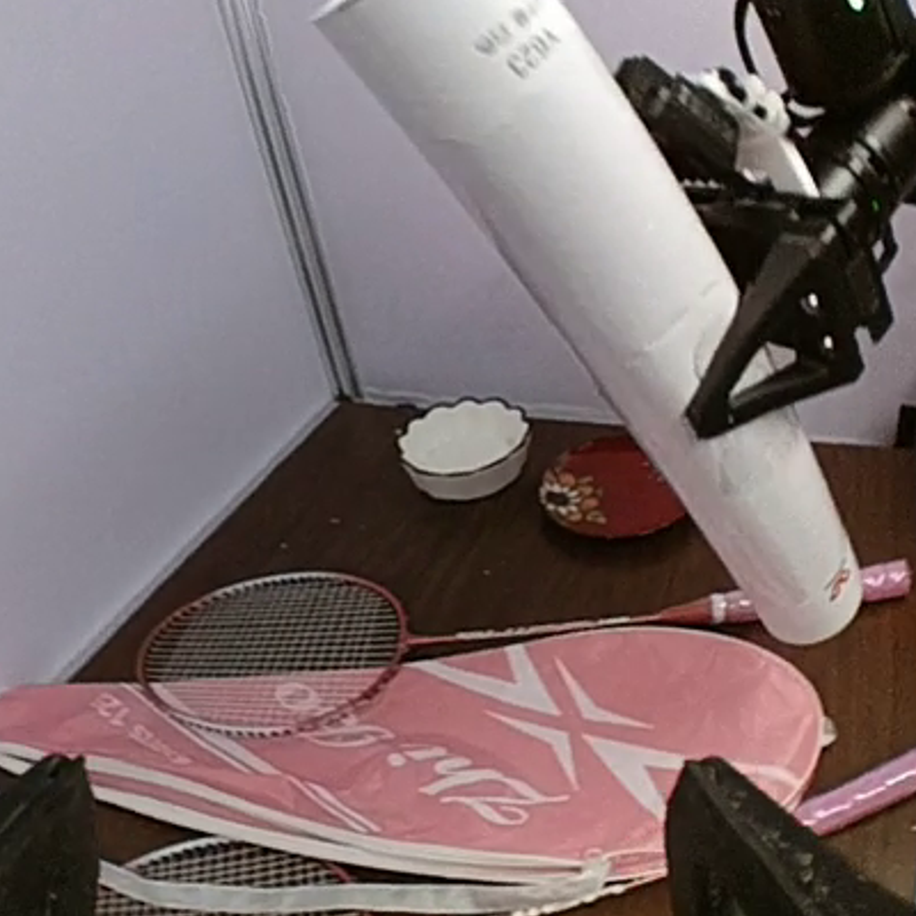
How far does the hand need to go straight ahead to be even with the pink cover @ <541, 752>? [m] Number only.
0.280
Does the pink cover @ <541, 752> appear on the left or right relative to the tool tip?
right
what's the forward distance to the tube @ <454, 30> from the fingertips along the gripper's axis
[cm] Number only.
15.8
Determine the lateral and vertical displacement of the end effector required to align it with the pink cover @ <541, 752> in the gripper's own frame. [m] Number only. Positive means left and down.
[-0.108, 0.320]
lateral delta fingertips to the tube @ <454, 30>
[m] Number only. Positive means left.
-0.019
